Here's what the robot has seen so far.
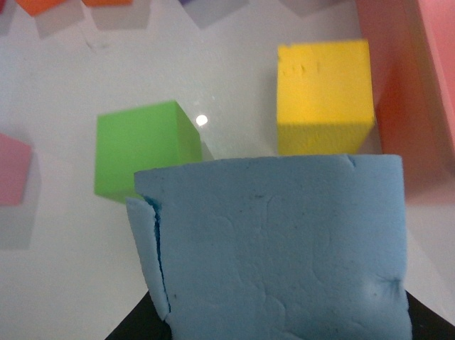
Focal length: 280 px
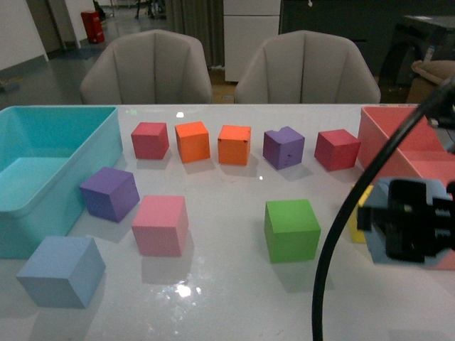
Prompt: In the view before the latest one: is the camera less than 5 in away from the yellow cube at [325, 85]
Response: No.

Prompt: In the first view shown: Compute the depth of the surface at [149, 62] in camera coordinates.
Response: Approximately 11.7 in.

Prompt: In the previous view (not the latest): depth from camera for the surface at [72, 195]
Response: Approximately 10.6 in.

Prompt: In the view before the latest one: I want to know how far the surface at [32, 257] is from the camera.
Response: Approximately 10.3 in.

